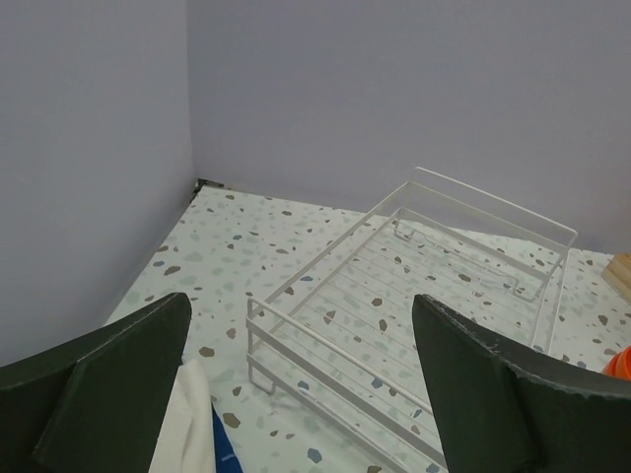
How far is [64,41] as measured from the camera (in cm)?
37.7

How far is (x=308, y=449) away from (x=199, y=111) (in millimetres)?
596

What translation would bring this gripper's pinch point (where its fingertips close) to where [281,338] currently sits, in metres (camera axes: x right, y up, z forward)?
(-0.043, -0.101, 0.340)

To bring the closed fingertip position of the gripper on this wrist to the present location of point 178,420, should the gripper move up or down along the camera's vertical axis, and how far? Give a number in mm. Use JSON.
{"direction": "down", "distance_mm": 138}

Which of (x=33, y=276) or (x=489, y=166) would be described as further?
(x=489, y=166)

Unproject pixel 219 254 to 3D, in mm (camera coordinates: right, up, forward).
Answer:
(-160, -23, 601)

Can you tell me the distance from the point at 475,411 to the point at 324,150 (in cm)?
67.2

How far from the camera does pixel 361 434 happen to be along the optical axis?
15.66 inches

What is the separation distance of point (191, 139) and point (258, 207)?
0.19 meters

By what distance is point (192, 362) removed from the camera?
382 millimetres

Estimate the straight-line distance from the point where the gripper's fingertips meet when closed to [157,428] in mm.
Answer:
62

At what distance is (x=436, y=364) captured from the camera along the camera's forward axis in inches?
4.73

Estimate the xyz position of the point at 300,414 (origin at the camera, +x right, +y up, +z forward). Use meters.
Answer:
(-0.023, -0.187, 0.410)

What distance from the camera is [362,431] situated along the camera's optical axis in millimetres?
406

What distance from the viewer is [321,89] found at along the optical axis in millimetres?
662

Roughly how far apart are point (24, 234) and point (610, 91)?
0.82 m

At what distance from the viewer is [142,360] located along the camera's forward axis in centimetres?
10.8

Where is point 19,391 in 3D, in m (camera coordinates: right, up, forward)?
(-0.051, -0.026, 0.064)

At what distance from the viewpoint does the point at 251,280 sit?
1.855 feet

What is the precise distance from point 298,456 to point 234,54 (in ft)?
1.98

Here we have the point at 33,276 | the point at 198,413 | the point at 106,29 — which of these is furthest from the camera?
the point at 106,29

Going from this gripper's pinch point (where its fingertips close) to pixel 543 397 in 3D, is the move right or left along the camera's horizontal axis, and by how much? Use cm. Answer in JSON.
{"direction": "right", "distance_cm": 4.5}

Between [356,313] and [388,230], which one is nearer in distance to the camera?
[356,313]

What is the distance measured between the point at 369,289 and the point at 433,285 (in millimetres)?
109

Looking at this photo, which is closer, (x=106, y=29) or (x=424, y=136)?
(x=106, y=29)

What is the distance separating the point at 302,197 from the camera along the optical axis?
792 mm

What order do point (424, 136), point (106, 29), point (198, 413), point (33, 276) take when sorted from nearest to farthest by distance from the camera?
point (198, 413) → point (33, 276) → point (106, 29) → point (424, 136)
